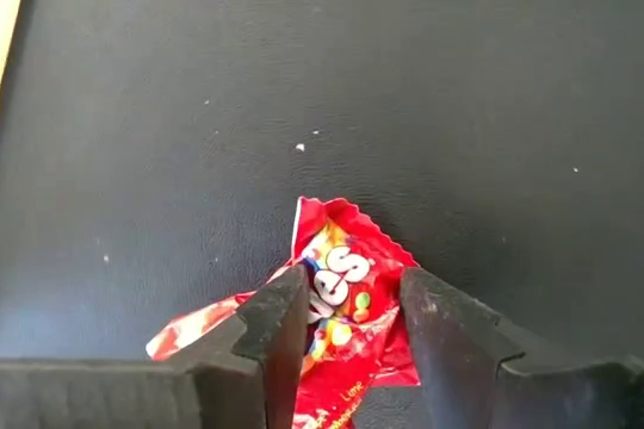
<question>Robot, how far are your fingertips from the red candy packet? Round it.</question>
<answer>It measures 2cm.</answer>
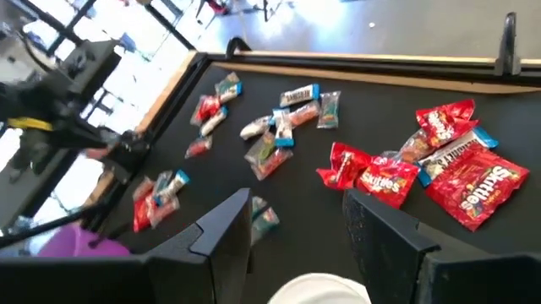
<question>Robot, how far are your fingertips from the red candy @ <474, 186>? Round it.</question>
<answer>It measures 28cm.</answer>
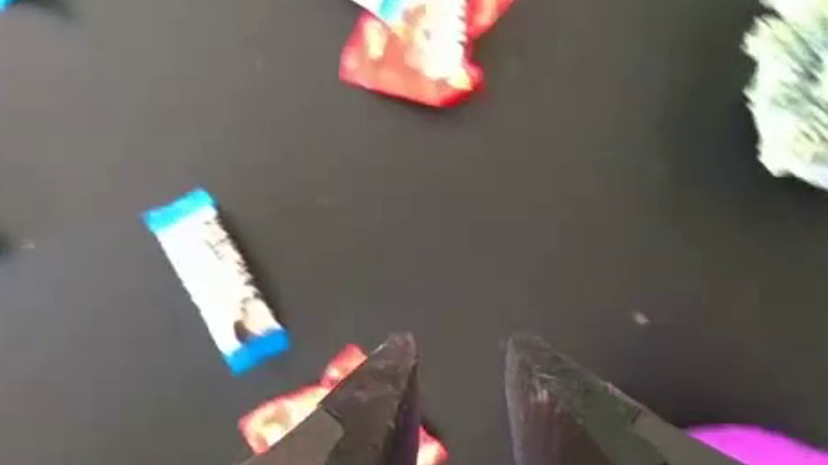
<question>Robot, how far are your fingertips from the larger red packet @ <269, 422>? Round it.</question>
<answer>It measures 23cm.</answer>
